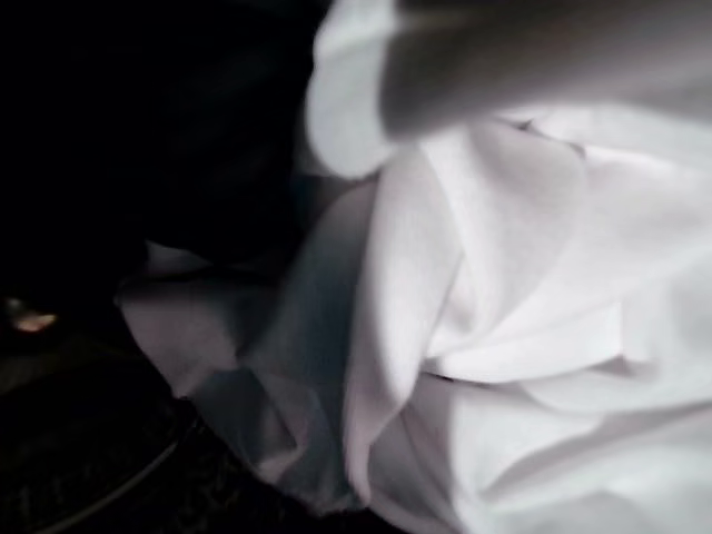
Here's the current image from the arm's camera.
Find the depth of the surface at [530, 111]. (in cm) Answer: Looks like 6.0 centimeters.
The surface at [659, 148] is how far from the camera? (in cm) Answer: Its depth is about 6.0 centimeters.
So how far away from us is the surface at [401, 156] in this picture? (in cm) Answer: About 6.1 centimeters from the camera.
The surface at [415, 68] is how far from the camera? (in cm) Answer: Maybe 5.8 centimeters.
